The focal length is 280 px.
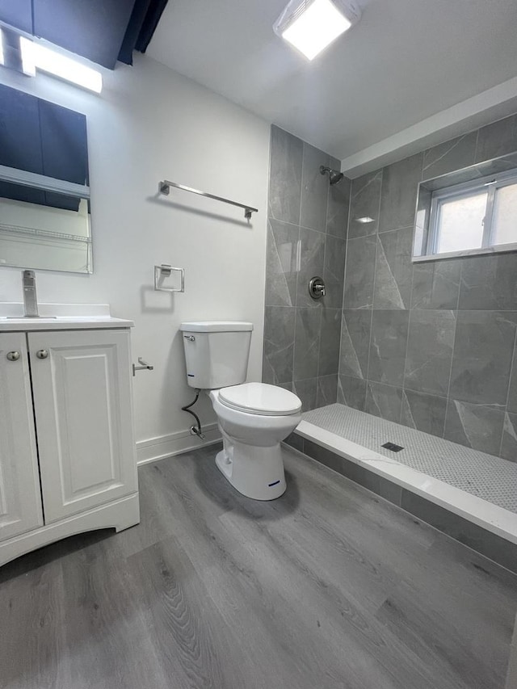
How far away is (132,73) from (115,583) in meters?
2.12

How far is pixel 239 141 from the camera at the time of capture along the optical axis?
1.70 metres

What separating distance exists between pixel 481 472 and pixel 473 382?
53 centimetres

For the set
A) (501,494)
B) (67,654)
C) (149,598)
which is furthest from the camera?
(501,494)

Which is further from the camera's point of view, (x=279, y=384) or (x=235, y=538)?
(x=279, y=384)

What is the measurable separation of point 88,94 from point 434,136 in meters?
1.93

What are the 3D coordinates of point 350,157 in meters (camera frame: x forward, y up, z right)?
(2.13, 1.44, 0.71)

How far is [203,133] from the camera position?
1565mm

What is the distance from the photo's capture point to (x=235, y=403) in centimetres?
122

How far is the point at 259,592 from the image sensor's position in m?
0.87

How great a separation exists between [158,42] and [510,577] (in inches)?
102

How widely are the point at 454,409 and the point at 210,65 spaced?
240 centimetres

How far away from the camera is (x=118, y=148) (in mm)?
1332

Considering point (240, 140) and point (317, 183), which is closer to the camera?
point (240, 140)

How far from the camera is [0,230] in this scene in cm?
111

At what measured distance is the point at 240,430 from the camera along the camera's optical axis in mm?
1211

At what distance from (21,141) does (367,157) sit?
2.05m

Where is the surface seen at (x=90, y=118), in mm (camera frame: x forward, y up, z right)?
(1257, 1025, -760)

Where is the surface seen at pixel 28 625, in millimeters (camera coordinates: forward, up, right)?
(760, -770, -630)

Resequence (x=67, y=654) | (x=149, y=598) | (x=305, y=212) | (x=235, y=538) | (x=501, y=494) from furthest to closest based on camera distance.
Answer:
(x=305, y=212) > (x=501, y=494) > (x=235, y=538) > (x=149, y=598) > (x=67, y=654)

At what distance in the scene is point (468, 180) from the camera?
1776 millimetres

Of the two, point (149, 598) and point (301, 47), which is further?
point (301, 47)

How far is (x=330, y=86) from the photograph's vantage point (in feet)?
4.92
